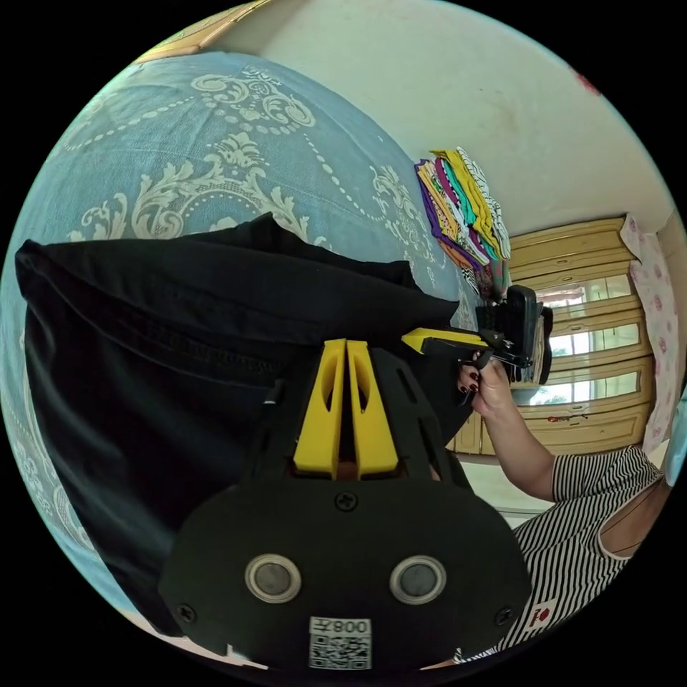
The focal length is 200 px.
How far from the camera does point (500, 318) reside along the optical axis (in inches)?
37.45

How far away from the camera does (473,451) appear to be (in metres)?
1.909

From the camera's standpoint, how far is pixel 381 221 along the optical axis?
371mm

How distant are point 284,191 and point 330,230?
0.085 m

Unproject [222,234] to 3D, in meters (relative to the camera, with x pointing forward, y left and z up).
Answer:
(0.138, 0.108, 0.100)

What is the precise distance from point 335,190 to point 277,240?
0.188 meters

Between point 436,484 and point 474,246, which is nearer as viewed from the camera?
point 436,484

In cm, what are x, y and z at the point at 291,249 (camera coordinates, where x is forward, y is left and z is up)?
(20.5, 6.2, 11.2)

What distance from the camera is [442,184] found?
58.1cm

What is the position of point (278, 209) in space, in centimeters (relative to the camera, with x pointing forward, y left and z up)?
(20.2, 8.3, 17.1)

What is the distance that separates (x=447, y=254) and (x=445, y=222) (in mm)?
152

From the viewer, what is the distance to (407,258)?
0.432 metres

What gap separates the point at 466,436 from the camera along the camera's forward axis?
196.7 cm

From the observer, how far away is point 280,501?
46 mm

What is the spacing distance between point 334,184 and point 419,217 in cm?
42.4

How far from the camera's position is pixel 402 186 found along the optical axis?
1.667 feet

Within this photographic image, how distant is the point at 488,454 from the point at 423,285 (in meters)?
2.385

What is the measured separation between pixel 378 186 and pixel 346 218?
8.92 inches

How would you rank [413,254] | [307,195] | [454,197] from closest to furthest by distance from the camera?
[307,195] → [413,254] → [454,197]

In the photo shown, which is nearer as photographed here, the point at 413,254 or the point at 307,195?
the point at 307,195

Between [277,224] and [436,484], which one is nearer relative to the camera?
[436,484]

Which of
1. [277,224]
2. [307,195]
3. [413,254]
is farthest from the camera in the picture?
[413,254]

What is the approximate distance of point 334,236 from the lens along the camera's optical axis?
0.870 feet
